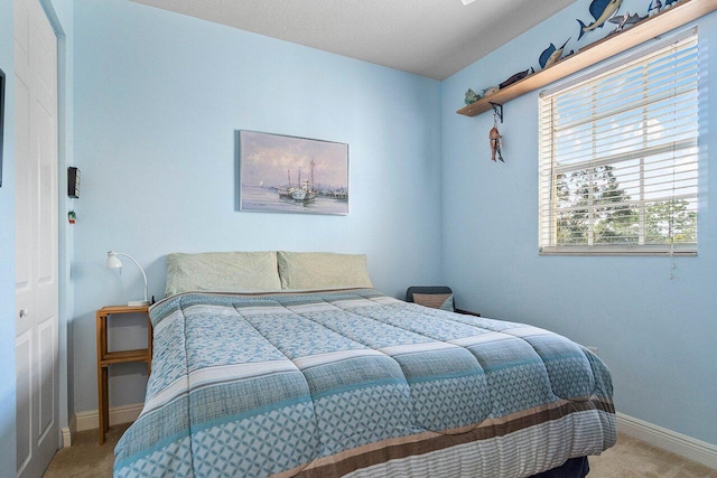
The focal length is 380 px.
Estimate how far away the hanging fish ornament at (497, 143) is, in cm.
311.7
